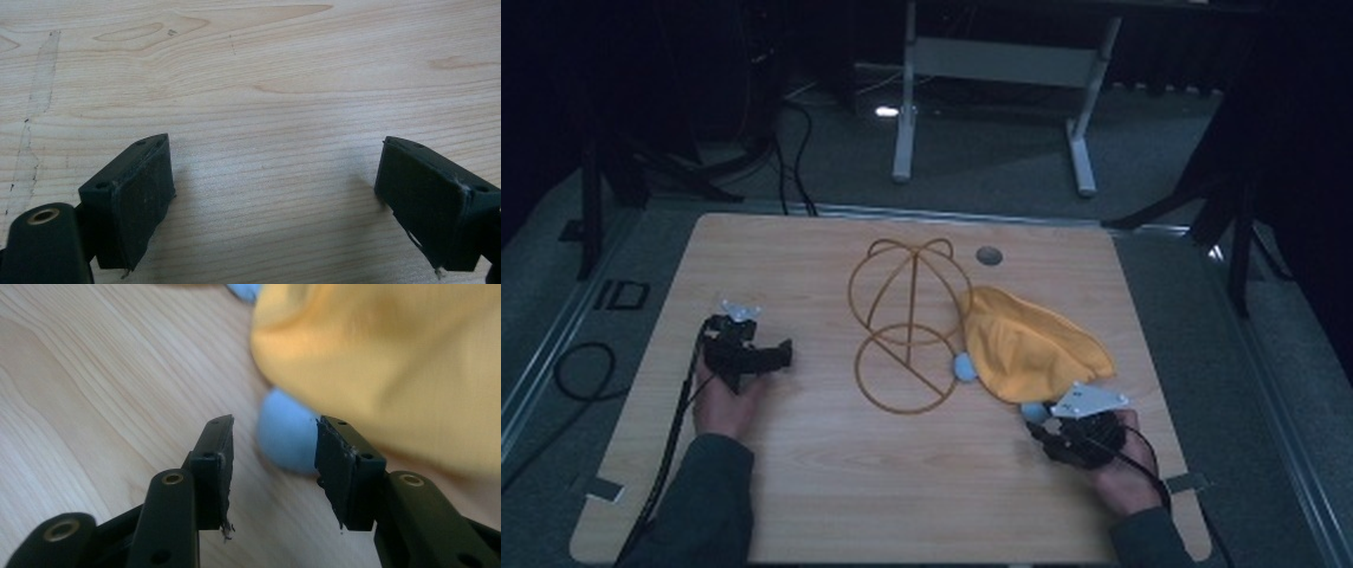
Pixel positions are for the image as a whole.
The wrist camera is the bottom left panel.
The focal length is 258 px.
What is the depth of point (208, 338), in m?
0.16
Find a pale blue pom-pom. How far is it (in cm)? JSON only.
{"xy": [286, 434], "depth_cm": 12.0}
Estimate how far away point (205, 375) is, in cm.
14.9
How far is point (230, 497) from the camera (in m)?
0.12
